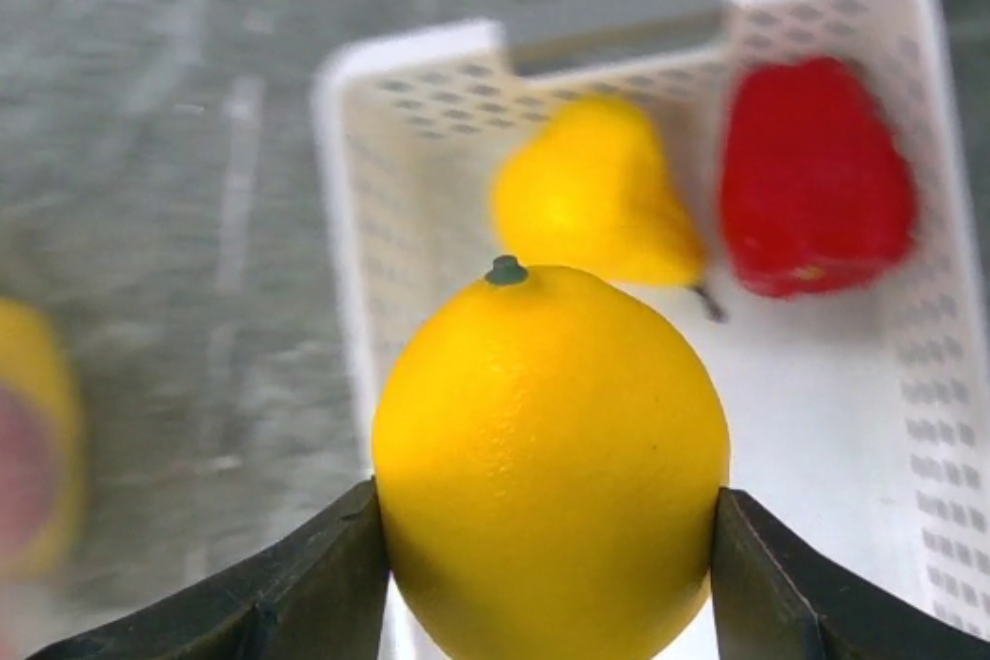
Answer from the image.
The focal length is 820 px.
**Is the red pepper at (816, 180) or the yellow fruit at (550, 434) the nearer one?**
The yellow fruit

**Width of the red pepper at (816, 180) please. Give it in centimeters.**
Around 7 centimeters

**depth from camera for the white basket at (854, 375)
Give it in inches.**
Around 14 inches

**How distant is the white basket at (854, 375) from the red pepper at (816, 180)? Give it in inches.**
Around 4 inches

